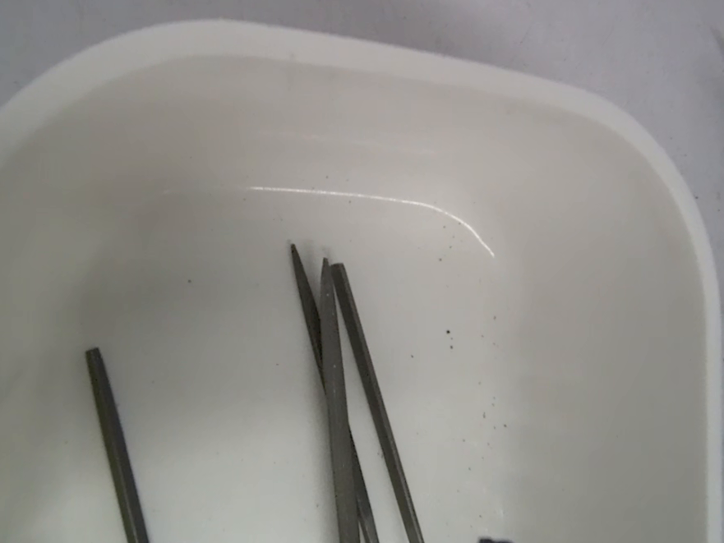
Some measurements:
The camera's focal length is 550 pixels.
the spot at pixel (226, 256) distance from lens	15.5 centimeters
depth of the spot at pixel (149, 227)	14.6 centimeters
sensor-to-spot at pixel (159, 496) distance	14.8 centimeters
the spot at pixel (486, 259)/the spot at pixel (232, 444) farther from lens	the spot at pixel (486, 259)
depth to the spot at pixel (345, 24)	17.1 centimeters
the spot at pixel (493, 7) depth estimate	19.6 centimeters
